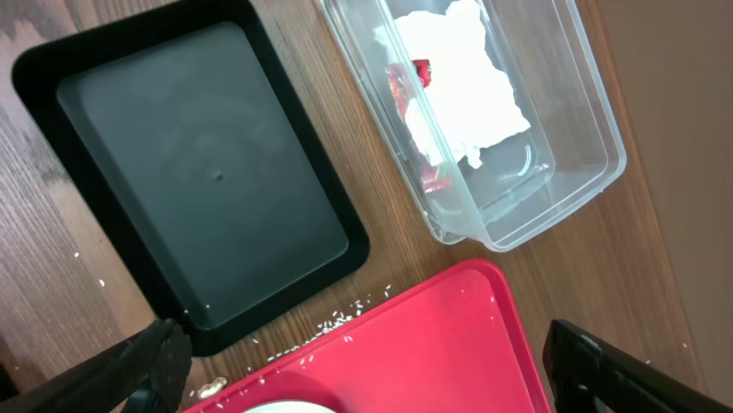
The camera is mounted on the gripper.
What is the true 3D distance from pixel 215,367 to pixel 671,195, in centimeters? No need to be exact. 65 centimeters
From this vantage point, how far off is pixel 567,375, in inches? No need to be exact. 3 inches
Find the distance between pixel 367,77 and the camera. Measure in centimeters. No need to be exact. 39 centimeters
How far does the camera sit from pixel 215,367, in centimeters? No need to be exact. 35 centimeters
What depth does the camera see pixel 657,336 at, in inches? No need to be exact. 21 inches
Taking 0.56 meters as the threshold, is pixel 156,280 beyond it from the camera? No
